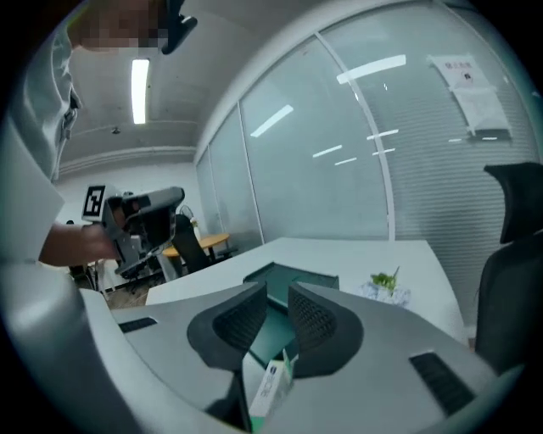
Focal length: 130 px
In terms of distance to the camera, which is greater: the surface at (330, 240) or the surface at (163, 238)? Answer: the surface at (330, 240)
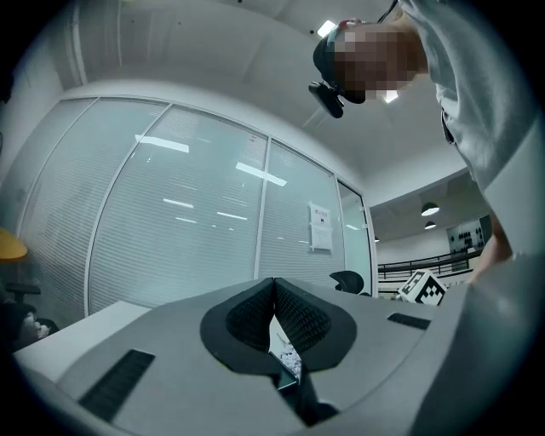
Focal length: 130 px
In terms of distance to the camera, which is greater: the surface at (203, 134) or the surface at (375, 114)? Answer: the surface at (375, 114)
